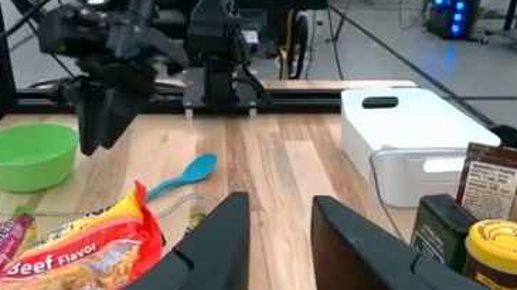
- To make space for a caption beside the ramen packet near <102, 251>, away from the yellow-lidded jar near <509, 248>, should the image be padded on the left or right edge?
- left
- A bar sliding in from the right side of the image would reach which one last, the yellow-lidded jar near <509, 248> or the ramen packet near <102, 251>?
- the ramen packet
